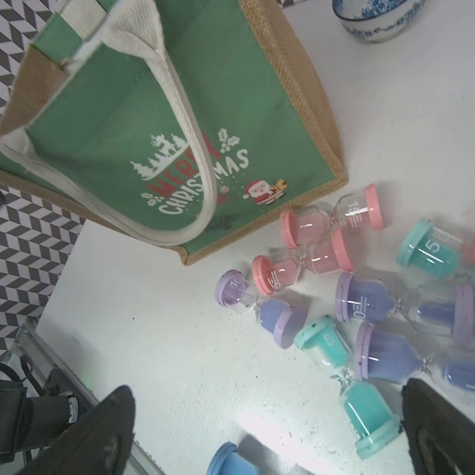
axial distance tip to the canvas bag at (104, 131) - 0.142 meters
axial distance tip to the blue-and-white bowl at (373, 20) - 0.346 meters
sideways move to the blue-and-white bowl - 0.146 meters right
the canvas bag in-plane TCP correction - 0.108 meters left, 0.073 meters up
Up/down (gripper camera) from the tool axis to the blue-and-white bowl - Up
